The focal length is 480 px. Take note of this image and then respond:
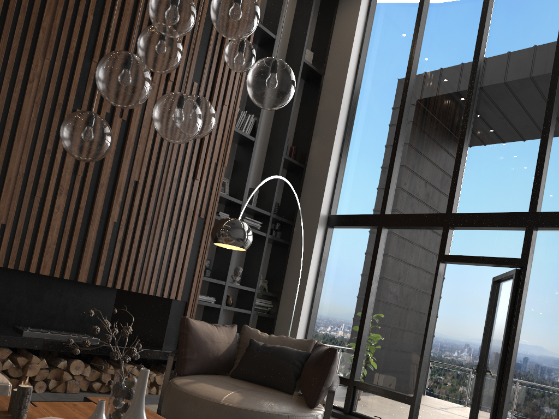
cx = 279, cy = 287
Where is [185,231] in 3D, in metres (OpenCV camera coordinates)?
(-1.03, -0.61, 5.20)

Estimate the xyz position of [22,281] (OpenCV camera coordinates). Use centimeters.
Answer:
(-244, -6, 454)

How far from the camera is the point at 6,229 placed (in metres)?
3.98

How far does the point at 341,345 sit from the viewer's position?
6064 mm

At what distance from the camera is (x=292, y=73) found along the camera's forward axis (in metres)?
2.25

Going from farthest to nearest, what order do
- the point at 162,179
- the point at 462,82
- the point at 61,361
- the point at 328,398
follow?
the point at 462,82 > the point at 162,179 > the point at 61,361 > the point at 328,398

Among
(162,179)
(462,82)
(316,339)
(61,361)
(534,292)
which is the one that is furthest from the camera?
(316,339)

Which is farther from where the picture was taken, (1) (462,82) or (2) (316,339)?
(2) (316,339)

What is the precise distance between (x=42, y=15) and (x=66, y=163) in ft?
3.99

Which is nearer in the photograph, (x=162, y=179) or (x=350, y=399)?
(x=162, y=179)

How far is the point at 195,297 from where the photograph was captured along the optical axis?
212 inches

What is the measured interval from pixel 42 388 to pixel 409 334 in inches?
149

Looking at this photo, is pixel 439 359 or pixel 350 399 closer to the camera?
pixel 350 399

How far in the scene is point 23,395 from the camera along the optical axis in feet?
7.20

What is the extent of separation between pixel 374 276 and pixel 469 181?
1.50 meters

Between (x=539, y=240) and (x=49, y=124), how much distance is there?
4666 mm

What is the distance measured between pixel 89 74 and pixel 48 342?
244cm

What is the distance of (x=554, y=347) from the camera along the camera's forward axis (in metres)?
4.41

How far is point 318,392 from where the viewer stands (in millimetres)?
3748

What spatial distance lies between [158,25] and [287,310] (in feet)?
15.8

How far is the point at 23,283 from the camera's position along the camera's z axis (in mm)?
4544

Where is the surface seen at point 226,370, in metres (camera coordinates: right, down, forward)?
(-0.50, 0.78, 4.50)

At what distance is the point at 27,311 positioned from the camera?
4589 millimetres
